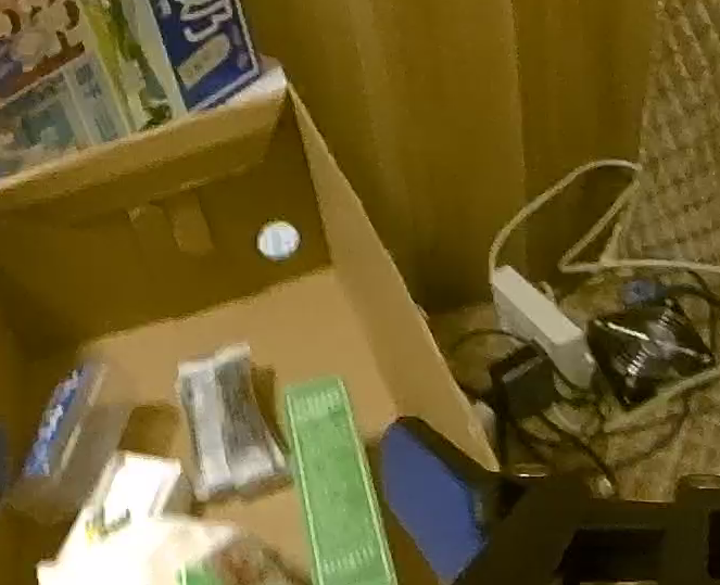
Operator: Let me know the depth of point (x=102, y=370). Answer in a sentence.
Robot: It's roughly 40.6cm from the lens.
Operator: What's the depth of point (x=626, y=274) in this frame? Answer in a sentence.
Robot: Point (x=626, y=274) sits about 90.8cm away.
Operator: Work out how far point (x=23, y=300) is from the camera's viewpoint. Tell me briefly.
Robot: Approximately 46.3cm.
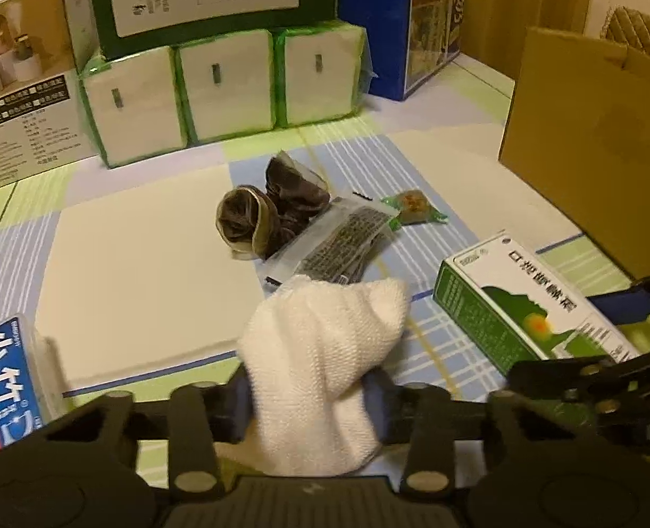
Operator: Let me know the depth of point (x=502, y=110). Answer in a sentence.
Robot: It's roughly 41.8cm from the lens.
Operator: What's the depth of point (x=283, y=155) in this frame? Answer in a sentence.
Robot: Point (x=283, y=155) sits about 22.3cm away.
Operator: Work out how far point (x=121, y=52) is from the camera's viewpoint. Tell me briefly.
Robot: Approximately 25.2cm.
